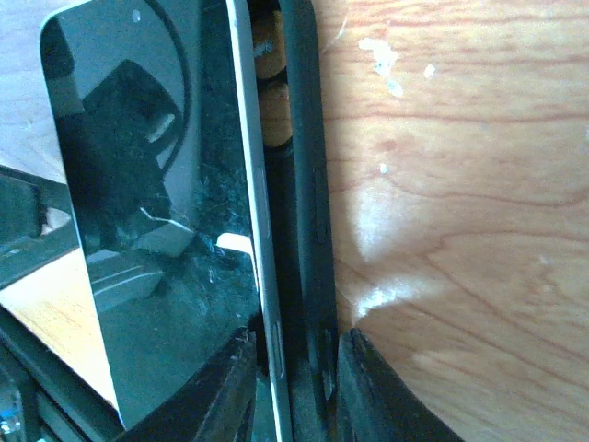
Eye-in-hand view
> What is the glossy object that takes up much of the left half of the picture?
It looks like a phone with a dark, shiny face and a silver edge.
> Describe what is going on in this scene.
A dark, glossy device with a silver edge is tilted against a black case on a wooden surface. Two dark gripper fingertips reach in from the bottom, close to the case. More dark parts are visible along the left side.
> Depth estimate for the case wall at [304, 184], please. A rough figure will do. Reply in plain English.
Maybe 8 cm.
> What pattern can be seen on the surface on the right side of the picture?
Wavy wood grain
